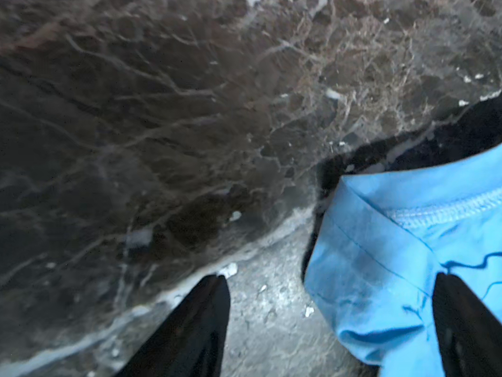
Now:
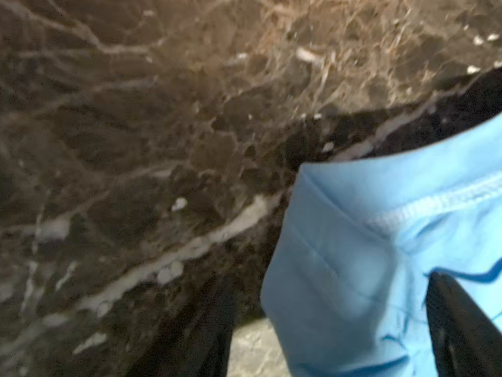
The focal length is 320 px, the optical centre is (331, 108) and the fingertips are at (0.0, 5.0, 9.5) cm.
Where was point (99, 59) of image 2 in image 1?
[176, 100]
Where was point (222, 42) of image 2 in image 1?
[269, 85]
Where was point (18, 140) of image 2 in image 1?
[114, 166]
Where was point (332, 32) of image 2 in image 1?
[353, 75]
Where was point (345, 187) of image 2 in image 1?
[376, 192]
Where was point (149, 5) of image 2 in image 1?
[214, 57]
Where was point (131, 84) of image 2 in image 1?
[200, 120]
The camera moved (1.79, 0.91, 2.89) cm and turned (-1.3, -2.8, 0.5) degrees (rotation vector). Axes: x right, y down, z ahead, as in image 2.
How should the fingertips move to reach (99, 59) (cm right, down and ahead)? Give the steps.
Match in image 1: (176, 100)
Lens distortion: small
Without the rotation = (176, 100) rotated by (1.3, 2.8, -0.5) degrees = (195, 94)
Parallax in x = 195 - 99 = 96 px
Pixels from centre = 195 - 331 = -136 px
Depth = (focal length * move right - pixels from centre * move ahead) / parallax = (320 * 1.79 - (-136) * 2.89) / 96 = (572.8 - (-393.04)) / 96 = 965.84 / 96 = 10.1 cm
Right of the camera = (x - centre x) * depth / focal length = (99 - 331) * 10.1 / 320 = -7.3 cm
Down from the camera = (y - centre y) * depth / focal length = (59 - 108) * 10.1 / 320 = -1.5 cm
From the fingertips = (right, down, depth) - fingertips = (-7.3, -1.5, 10.1) - (0.0, 5.0, 9.5) = (-7.3, -6.5, 0.6) cm
Between the fingers? no
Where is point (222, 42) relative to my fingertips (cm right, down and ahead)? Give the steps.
Match in image 1: (269, 85)
Lens distortion: small
Without the rotation = (269, 85) rotated by (1.3, 2.8, -0.5) degrees = (285, 78)
Parallax in x = 285 - 222 = 63 px
Pixels from centre = 285 - 331 = -46 px
Depth = (focal length * move right - pixels from centre * move ahead) / parallax = (320 * 1.79 - (-46) * 2.89) / 63 = (572.8 - (-132.94)) / 63 = 705.74 / 63 = 11.2 cm
Right of the camera = (x - centre x) * depth / focal length = (222 - 331) * 11.2 / 320 = -3.8 cm
Down from the camera = (y - centre y) * depth / focal length = (42 - 108) * 11.2 / 320 = -2.3 cm
From the fingertips = (right, down, depth) - fingertips = (-3.8, -2.3, 11.2) - (0.0, 5.0, 9.5) = (-3.8, -7.3, 1.7) cm
Between the fingers? no
